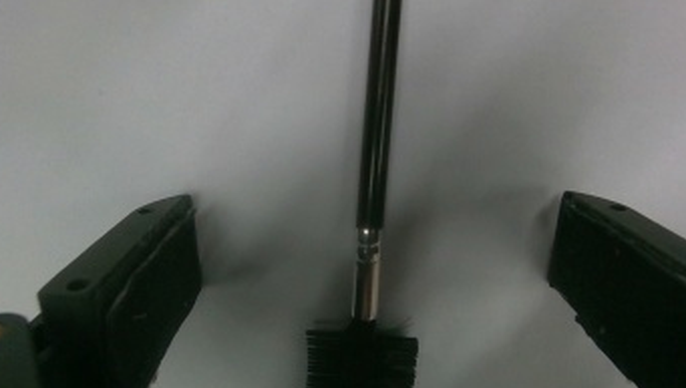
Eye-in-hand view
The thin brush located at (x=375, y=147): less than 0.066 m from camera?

No

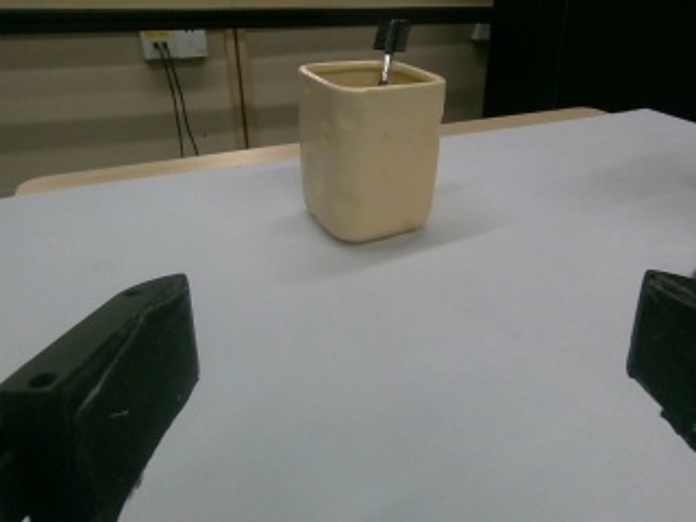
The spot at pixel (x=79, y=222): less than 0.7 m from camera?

Yes

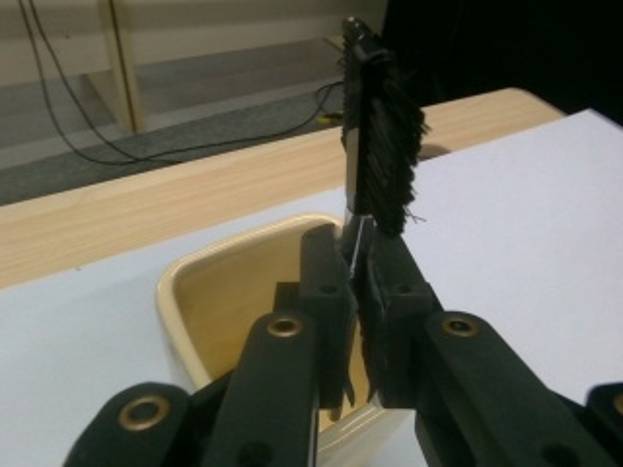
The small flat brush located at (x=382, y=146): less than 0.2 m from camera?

Yes

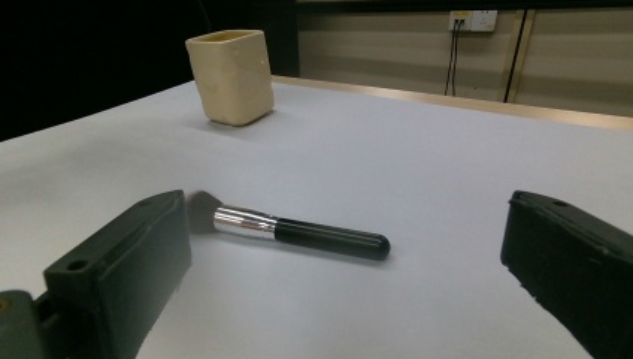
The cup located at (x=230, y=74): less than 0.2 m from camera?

No

